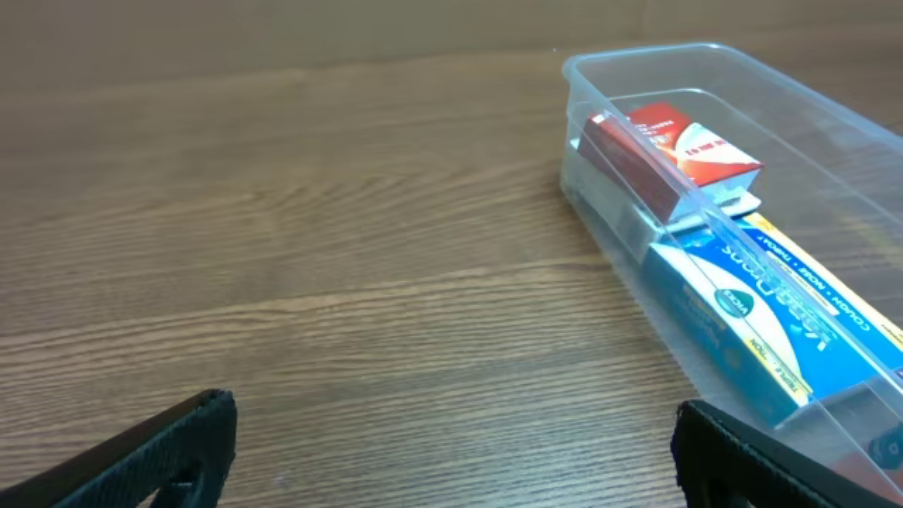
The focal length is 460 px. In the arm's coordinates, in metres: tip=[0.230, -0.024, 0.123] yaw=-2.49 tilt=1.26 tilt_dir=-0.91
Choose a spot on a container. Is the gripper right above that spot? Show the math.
Container: at (826, 188)
Spot straight below the gripper: below the image
Offset right in the image: about 0.230 m
Offset up in the image: about 0.187 m
Image right, in the arm's axes = (cos(yaw), sin(yaw)) = (cos(-2.49), sin(-2.49)) = (-0.795, -0.606)
Image up, in the arm's axes = (-sin(yaw), cos(yaw)) = (0.606, -0.795)
Move = offset right * image right + offset up * image up = 0.230 * (-0.795, -0.606) + 0.187 * (0.606, -0.795) = (-0.070, -0.288) m
Goal = tip + move = (0.230, -0.024) + (-0.070, -0.288) = (0.160, -0.312) m
Length of the move = sqrt((-0.070)^2 + (-0.288)^2) = 0.296 m
Lined up (within 0.02 m)? 0.296 >= 0.02, so no
